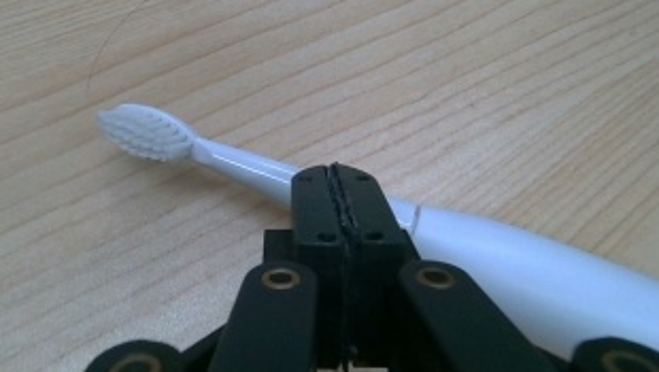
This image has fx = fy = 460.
The distance from the surface at x=24, y=5 to the surface at x=213, y=249 is 11 centimeters.
The segment joining the surface at x=241, y=139 and the surface at x=5, y=15 has a length of 9 centimeters.
The camera is separated from the surface at x=24, y=5 by 14 centimeters.
